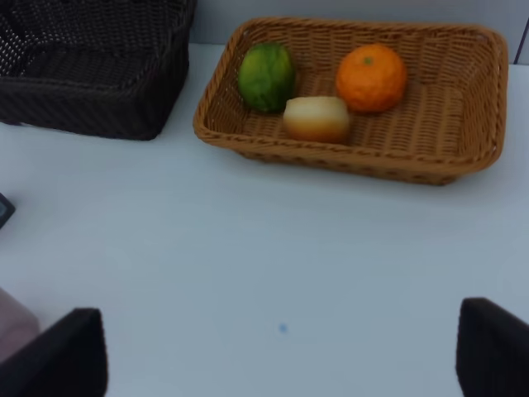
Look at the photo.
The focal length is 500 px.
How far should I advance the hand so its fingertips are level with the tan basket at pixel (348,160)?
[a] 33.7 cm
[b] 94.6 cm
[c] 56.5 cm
a

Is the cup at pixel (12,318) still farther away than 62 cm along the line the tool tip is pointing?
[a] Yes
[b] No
b

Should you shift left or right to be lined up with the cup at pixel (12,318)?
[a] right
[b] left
b

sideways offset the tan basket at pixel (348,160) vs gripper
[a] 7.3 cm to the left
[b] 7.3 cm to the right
b

